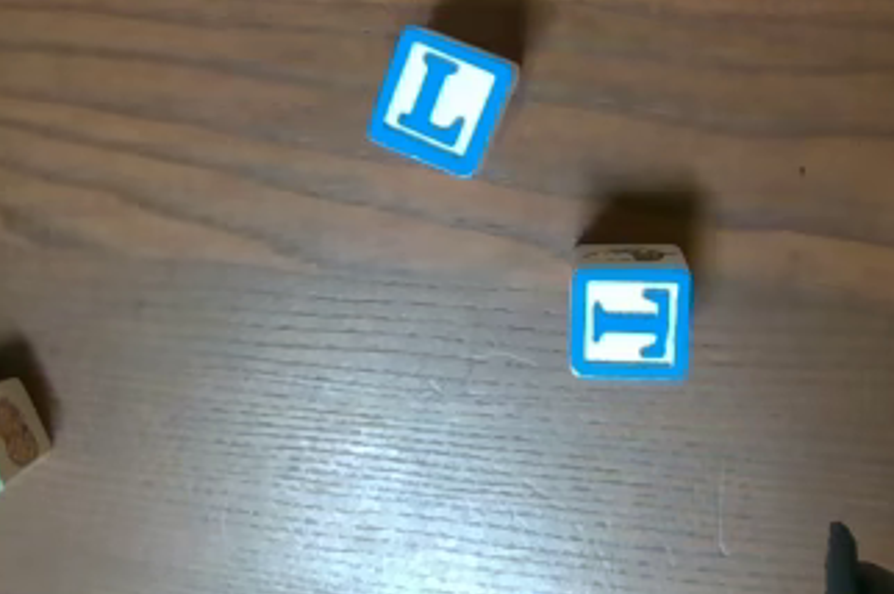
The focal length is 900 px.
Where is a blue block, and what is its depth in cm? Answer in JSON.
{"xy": [445, 90], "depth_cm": 22.7}
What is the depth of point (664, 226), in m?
0.26
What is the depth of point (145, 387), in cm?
30.5
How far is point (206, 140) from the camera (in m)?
0.28
